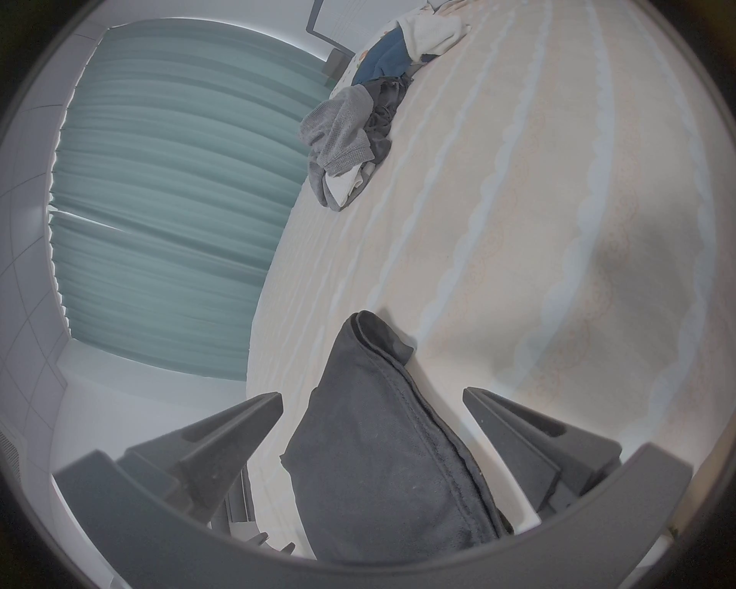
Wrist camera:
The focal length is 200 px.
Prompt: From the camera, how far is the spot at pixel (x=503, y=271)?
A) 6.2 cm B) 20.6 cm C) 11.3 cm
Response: C

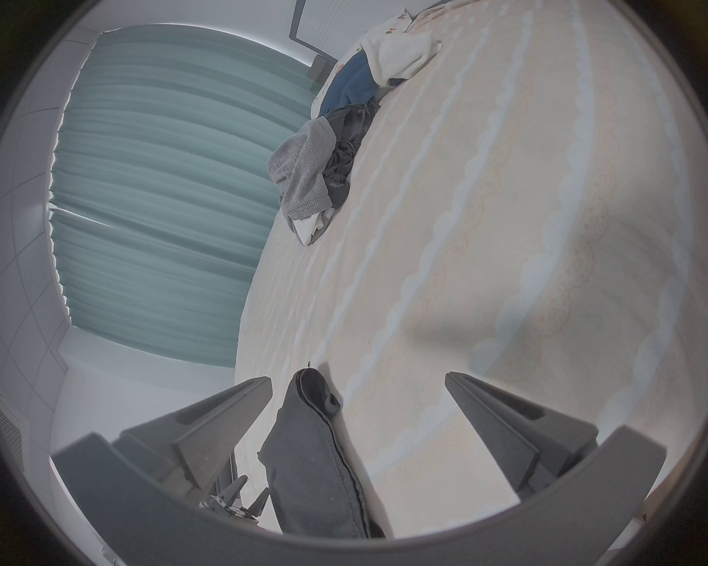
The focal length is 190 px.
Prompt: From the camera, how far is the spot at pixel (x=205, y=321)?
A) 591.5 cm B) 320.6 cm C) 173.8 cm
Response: C

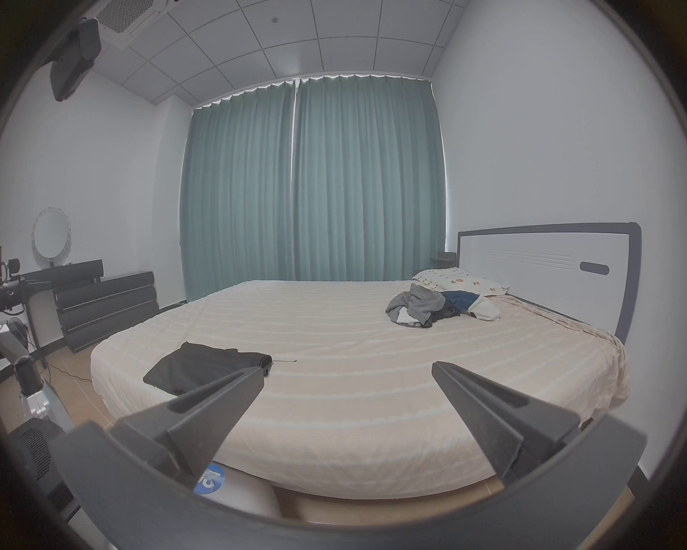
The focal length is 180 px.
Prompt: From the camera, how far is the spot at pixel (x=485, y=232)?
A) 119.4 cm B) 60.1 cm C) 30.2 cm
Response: A

